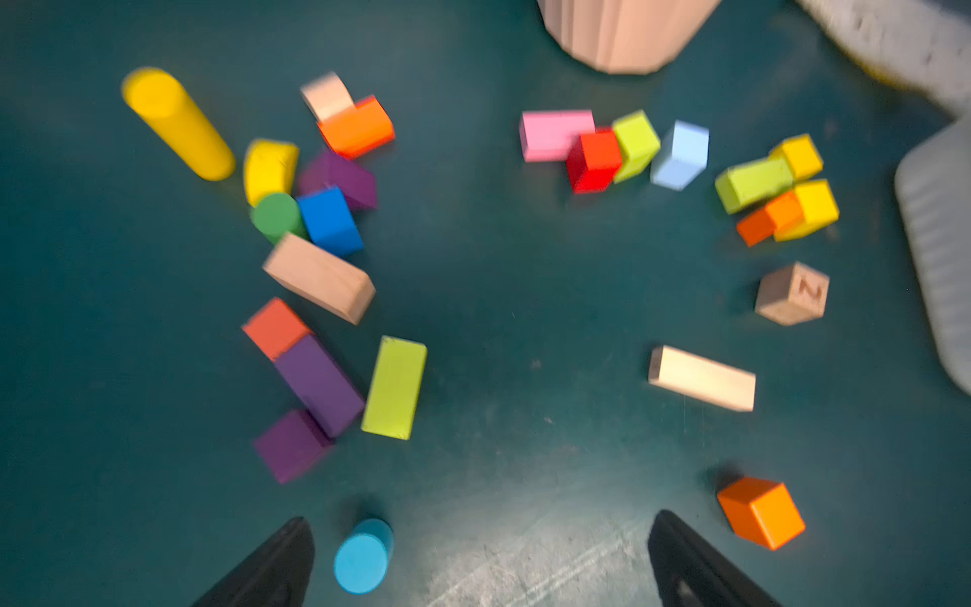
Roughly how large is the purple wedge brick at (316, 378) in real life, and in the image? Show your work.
Real size: about 6.1 cm
Edges: (292, 346), (350, 424)
Size in the image = sqrt((350 - 292)^2 + (424 - 346)^2) = 97 px
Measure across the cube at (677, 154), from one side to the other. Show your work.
Real size: about 3.7 cm
Edges: (660, 149), (706, 164)
Size in the image = sqrt((706 - 660)^2 + (164 - 149)^2) = 48 px
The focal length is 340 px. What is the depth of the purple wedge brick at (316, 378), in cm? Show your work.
Distance from the camera = focal length * real size / size in the image = 340 * 6.1 / 97 = 21.4 cm
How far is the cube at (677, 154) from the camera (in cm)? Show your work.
Distance from the camera = focal length * real size / size in the image = 340 * 3.7 / 48 = 26.2 cm
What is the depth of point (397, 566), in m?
0.22
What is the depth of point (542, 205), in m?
0.28
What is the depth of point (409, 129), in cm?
27.8
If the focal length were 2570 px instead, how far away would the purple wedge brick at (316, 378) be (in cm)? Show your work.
Distance from the camera = focal length * real size / size in the image = 2570 * 6.1 / 97 = 161.6 cm
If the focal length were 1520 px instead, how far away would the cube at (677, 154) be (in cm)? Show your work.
Distance from the camera = focal length * real size / size in the image = 1520 * 3.7 / 48 = 117.2 cm
